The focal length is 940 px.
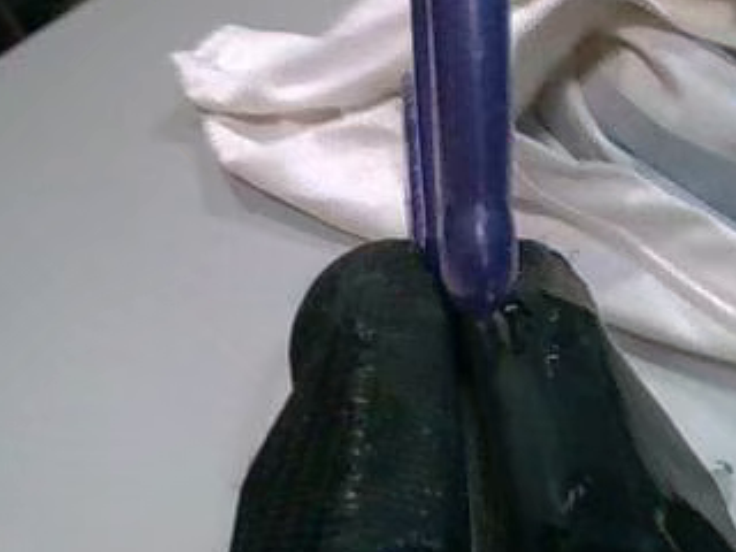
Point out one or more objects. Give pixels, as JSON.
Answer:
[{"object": "hanger", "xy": [456, 12]}]

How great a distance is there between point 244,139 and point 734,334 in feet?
0.834

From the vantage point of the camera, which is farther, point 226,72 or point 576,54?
point 226,72

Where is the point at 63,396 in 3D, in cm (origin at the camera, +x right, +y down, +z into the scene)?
(-11.5, 4.6, 36.1)

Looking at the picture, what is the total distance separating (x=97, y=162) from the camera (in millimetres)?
502

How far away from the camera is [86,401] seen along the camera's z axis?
1.154 ft

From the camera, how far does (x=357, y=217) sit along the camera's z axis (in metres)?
0.343

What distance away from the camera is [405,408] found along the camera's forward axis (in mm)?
67

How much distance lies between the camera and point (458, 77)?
7.5 cm

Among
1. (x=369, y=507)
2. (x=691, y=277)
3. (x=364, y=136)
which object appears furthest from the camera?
(x=364, y=136)

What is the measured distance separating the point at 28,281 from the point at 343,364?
396 mm

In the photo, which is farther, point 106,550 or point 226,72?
point 226,72

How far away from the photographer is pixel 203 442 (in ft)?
1.017

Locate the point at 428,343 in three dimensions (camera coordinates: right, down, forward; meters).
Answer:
(0.005, 0.005, 0.074)

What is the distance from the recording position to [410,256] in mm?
85

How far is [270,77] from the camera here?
430 mm
